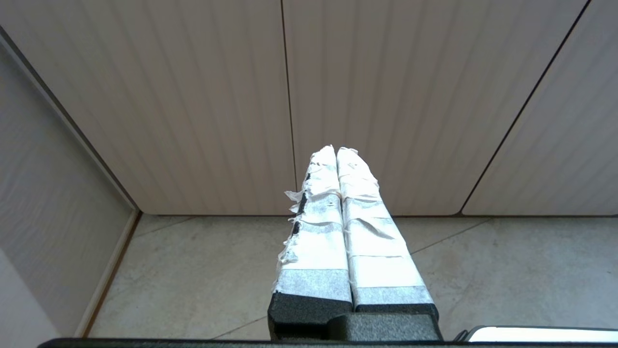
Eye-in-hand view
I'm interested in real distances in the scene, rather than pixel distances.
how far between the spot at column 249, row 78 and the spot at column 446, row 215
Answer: Approx. 679 millimetres.
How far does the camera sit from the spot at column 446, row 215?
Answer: Approx. 902 millimetres.
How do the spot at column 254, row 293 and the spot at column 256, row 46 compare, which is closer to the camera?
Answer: The spot at column 256, row 46.
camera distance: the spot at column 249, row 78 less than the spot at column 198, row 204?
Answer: Yes.
